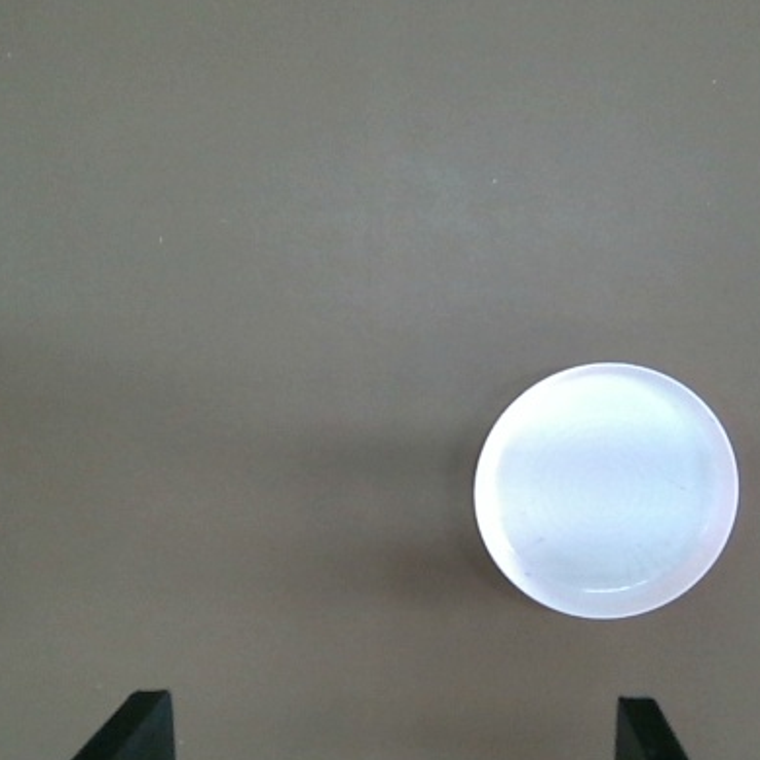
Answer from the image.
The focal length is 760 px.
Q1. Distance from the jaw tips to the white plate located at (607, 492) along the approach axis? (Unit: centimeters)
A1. 38.1

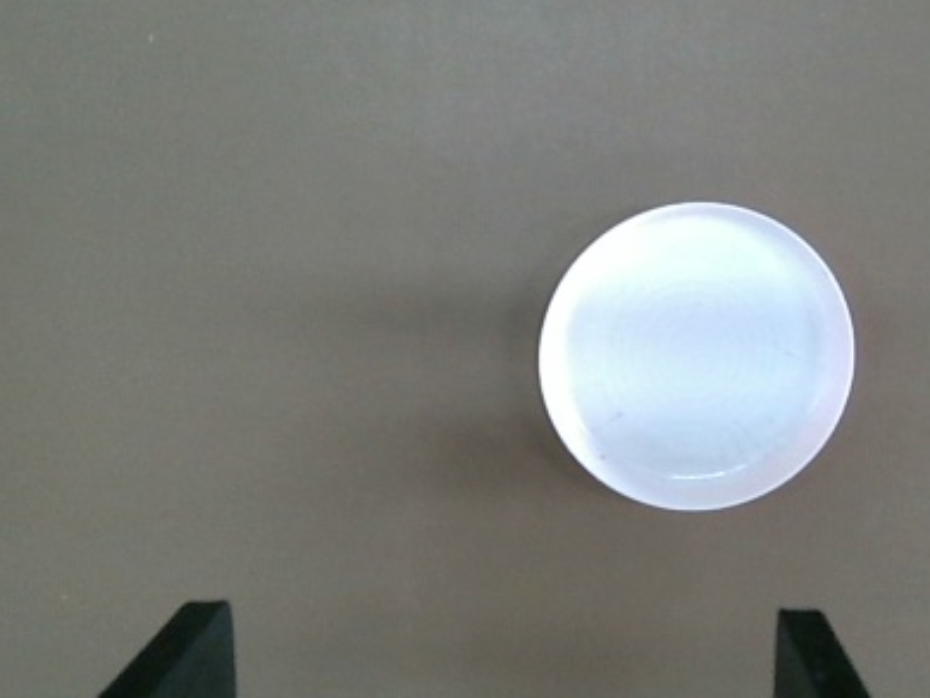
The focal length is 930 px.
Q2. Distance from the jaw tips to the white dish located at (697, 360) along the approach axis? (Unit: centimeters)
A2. 39.0

